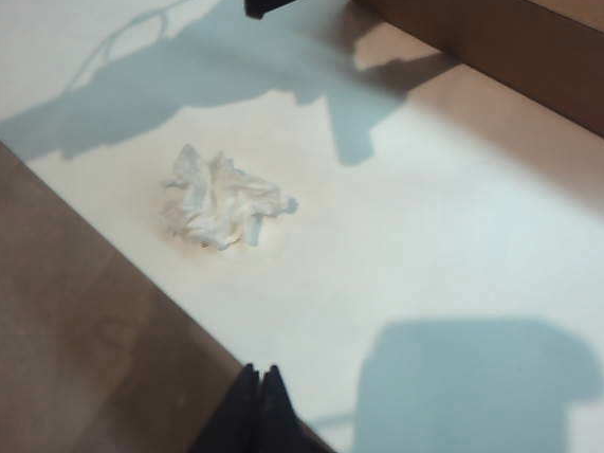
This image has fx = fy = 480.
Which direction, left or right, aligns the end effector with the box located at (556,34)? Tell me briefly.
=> Should be right.
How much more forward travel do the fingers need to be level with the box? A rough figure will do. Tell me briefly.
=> About 13 cm along the axis.
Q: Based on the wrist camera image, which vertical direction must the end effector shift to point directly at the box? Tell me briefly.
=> Move the hand up.
